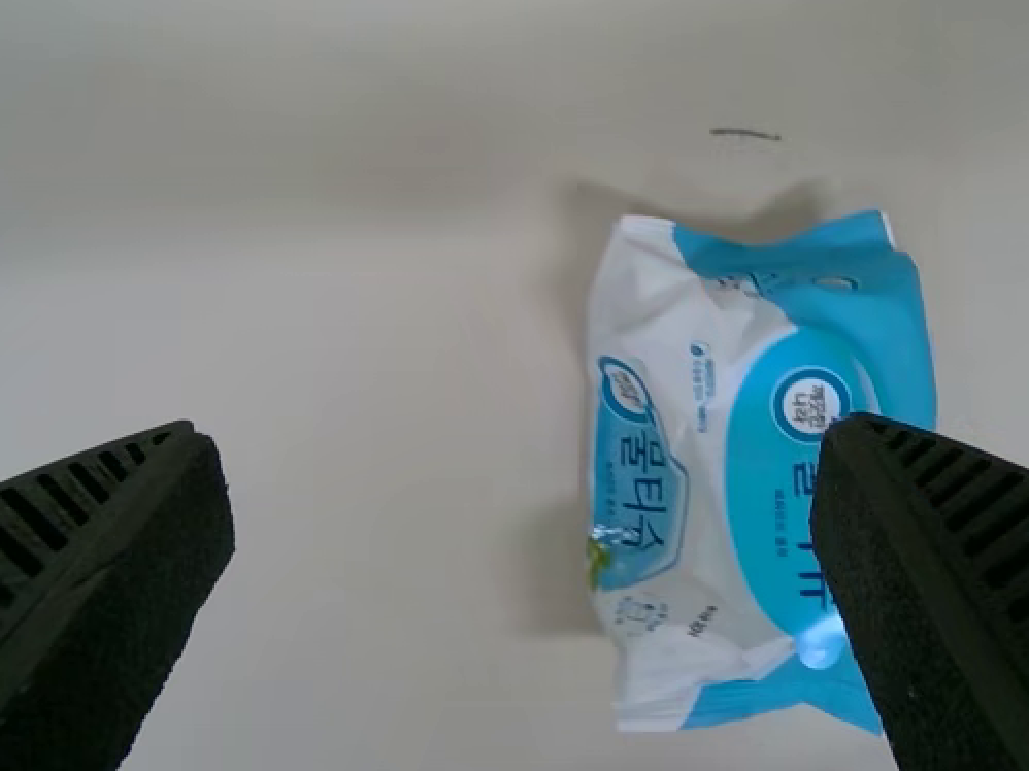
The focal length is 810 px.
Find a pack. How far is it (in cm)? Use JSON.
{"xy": [743, 485], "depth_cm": 19.9}
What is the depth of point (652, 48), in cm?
24.4
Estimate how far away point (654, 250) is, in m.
0.21
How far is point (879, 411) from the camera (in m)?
0.20
